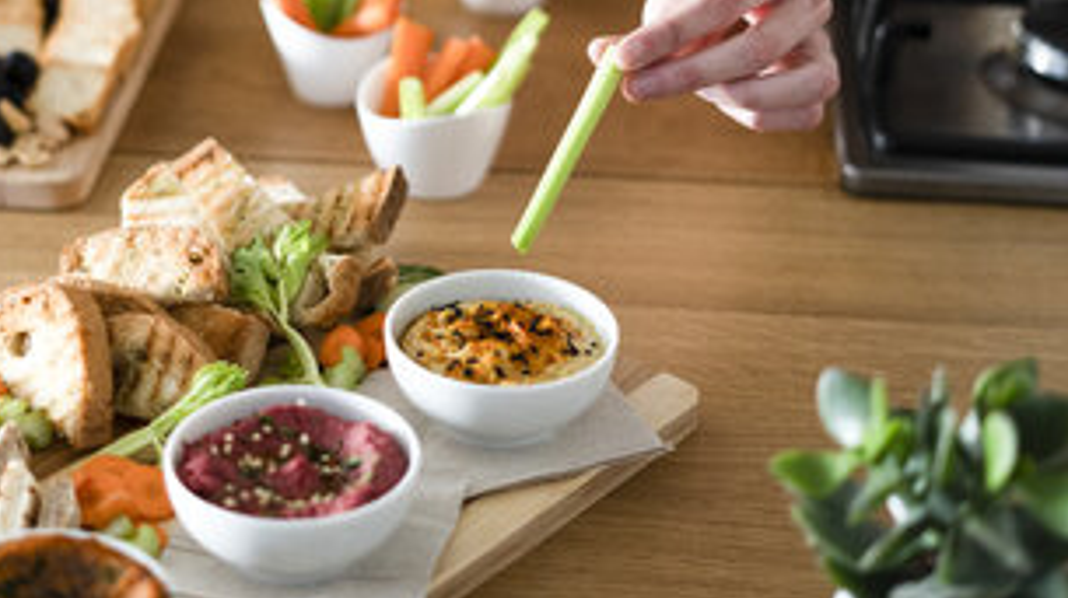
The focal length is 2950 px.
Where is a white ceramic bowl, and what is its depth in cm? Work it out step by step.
Location: (302, 533)
Edge pixels: (169, 494), (414, 491)
Size in pixels = sqrt((414 - 169)**2 + (494 - 491)**2) = 245 px
Real size ~ 10.4 cm
Distance = focal length * real size / size in pixels = 2950 * 10.4 / 245 = 125.2 cm
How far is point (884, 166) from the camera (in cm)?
158.2
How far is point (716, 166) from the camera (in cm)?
162.4
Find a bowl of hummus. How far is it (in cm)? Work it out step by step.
Location: (292, 480)
Edge pixels: (166, 484), (418, 473)
Size in pixels = sqrt((418 - 166)**2 + (484 - 473)**2) = 252 px
Real size ~ 10.9 cm
Distance = focal length * real size / size in pixels = 2950 * 10.9 / 252 = 127.6 cm
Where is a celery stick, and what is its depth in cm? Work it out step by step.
Location: (565, 155)
Edge pixels: (516, 250), (611, 64)
Size in pixels = sqrt((611 - 516)**2 + (250 - 64)**2) = 209 px
Real size ~ 10.1 cm
Distance = focal length * real size / size in pixels = 2950 * 10.1 / 209 = 142.6 cm
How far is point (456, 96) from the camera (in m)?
1.584
